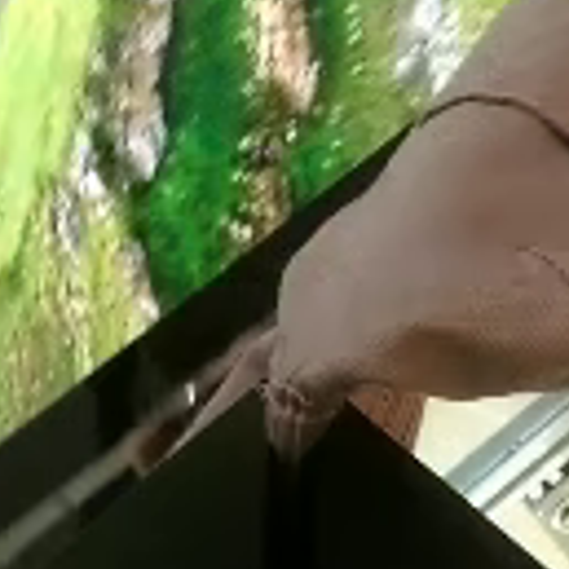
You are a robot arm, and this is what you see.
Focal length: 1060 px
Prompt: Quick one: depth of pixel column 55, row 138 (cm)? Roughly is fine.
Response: 51 centimeters.

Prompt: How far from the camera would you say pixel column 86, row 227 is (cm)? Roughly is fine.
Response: 52 centimeters from the camera.

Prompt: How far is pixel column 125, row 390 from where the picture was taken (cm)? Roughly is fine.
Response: Somewhere near 53 centimeters.

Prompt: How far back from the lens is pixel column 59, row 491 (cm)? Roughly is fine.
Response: I'd say 53 centimeters.

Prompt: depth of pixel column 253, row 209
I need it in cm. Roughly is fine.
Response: Somewhere near 53 centimeters.

